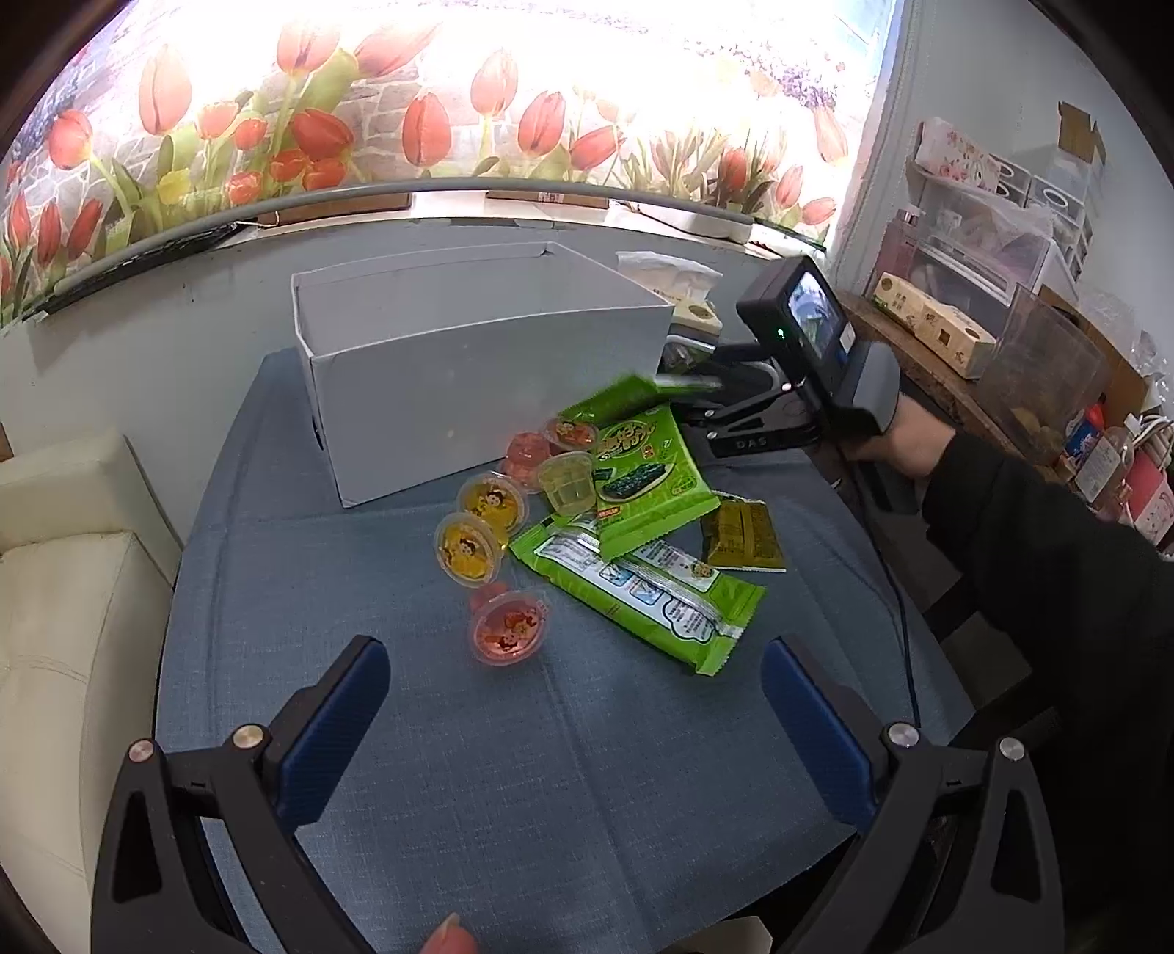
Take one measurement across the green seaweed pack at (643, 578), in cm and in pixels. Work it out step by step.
Actual size ≈ 14.7 cm
Edge pixels: (545, 520), (740, 636)
Apparent size = √((740 − 545)² + (636 − 520)²) = 227 px
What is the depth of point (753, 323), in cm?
24.7
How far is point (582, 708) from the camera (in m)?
0.229
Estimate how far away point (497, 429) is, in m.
0.334
